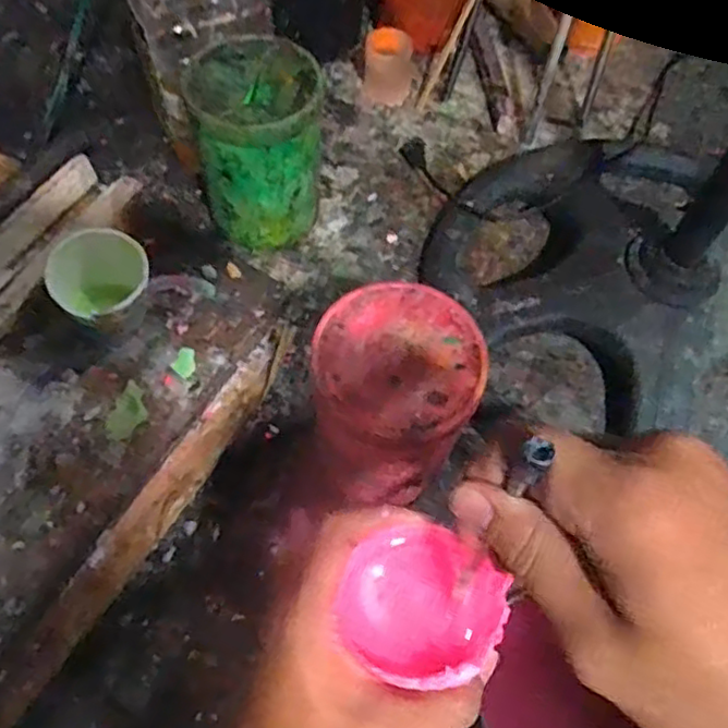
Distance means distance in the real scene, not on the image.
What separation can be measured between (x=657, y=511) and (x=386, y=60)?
814mm

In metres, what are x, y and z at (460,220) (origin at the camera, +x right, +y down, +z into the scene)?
(0.112, -0.166, 0.809)

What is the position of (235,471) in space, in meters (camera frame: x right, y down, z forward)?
(-0.123, 0.103, 0.671)

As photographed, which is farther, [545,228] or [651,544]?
[545,228]

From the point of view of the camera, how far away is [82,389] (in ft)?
2.221

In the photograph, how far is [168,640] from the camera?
60.2cm

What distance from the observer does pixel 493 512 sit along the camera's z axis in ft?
0.750

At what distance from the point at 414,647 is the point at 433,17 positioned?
0.888 m

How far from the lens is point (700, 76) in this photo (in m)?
0.981

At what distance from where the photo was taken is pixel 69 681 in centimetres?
57.7

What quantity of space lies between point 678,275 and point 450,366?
306 mm

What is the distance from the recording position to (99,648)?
1.936ft

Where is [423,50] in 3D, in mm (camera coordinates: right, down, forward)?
(84, -442, 982)

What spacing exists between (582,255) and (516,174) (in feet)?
0.558

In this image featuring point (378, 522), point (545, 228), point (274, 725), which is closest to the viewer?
point (274, 725)

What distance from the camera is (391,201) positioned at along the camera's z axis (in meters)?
0.849

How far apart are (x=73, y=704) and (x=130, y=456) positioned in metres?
0.211

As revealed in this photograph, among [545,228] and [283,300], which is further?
[545,228]

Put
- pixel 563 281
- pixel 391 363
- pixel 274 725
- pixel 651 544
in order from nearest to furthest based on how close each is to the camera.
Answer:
pixel 651 544, pixel 274 725, pixel 391 363, pixel 563 281

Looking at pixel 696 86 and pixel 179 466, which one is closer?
pixel 179 466

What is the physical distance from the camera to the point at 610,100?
95.5 centimetres

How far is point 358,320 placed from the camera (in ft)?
1.782
